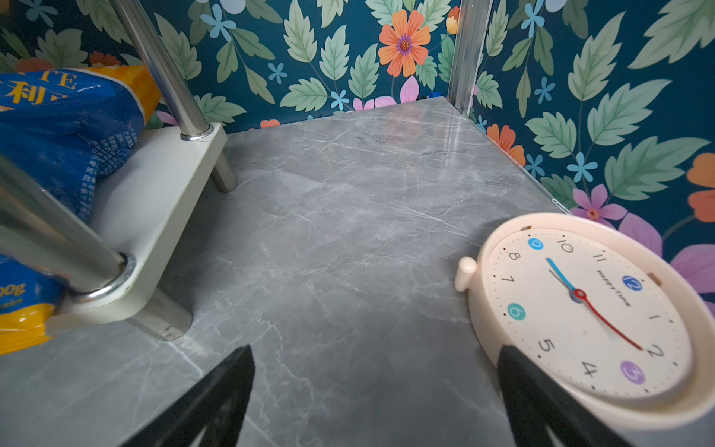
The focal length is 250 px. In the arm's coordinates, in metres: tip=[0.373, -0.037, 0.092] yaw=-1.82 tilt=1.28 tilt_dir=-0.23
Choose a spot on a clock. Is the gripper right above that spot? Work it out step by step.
Clock: pixel (574, 295)
Where the gripper would land: (381, 408)
Offset right in the image ~ 0.126 m
Offset up in the image ~ 0.047 m
Image right, in the arm's axes = (cos(yaw), sin(yaw)) = (cos(-1.82), sin(-1.82)) = (-0.247, -0.969)
Image up, in the arm's axes = (-sin(yaw), cos(yaw)) = (0.969, -0.247)
Move = offset right * image right + offset up * image up = 0.126 * (-0.247, -0.969) + 0.047 * (0.969, -0.247) = (0.014, -0.134) m
Target = tip + move = (0.373, -0.037) + (0.014, -0.134) = (0.387, -0.171) m
Distance to move = sqrt(0.014**2 + (-0.134)**2) = 0.135 m
Lined up (within 0.02 m)? 0.135 >= 0.02, so no
